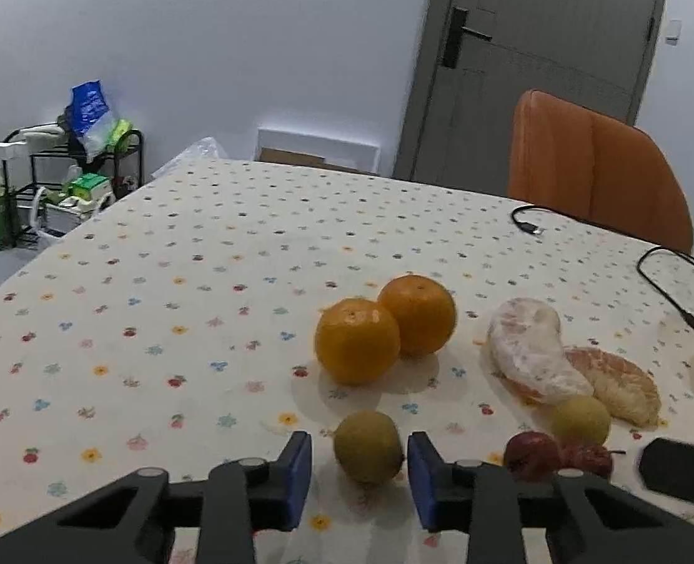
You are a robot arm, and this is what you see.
Camera distance of the dotted tablecloth at column 168, row 316? -> About 23.2 cm
So how far is point column 396, row 372 from the dotted tablecloth at column 168, row 316? -> About 12.2 cm
Which one's further back, the small round olive-green fruit at column 369, row 447 or point column 396, row 372? -> Point column 396, row 372
What distance is there between point column 56, row 526 and the small round olive-green fruit at column 369, row 447? -> About 10.9 cm
Along the viewing direction, how far away is point column 56, row 526? -> About 6.2 cm
